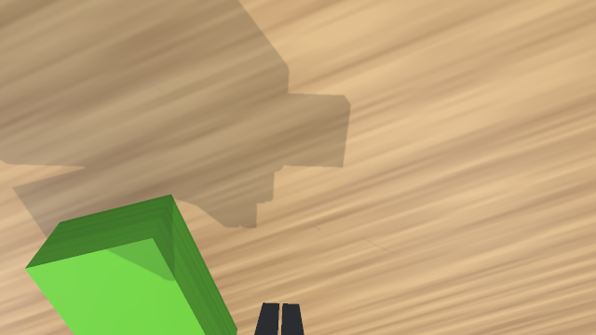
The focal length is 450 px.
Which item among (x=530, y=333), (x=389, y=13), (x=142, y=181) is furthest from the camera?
(x=530, y=333)

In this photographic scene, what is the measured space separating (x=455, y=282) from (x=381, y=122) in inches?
3.28

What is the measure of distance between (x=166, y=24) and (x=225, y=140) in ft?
0.139

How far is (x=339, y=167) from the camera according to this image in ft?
0.537

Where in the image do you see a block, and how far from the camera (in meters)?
(130,274), 0.152 meters

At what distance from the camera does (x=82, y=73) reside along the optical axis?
0.145 meters

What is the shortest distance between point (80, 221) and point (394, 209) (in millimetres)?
119

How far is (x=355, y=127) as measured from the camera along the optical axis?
15.6cm

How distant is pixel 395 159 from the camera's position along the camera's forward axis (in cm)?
16.2

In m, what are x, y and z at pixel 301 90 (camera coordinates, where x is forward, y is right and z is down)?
(0.149, 0.001, -0.025)

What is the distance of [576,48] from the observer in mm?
144

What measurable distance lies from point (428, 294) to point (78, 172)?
0.489 feet

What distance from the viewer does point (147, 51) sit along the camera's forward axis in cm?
14.2

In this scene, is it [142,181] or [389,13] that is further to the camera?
[142,181]

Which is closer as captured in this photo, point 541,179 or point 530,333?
point 541,179

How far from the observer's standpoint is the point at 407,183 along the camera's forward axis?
0.549ft

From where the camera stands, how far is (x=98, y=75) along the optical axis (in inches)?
5.73

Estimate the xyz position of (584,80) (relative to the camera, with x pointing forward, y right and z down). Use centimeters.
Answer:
(14.9, 9.5, -2.9)
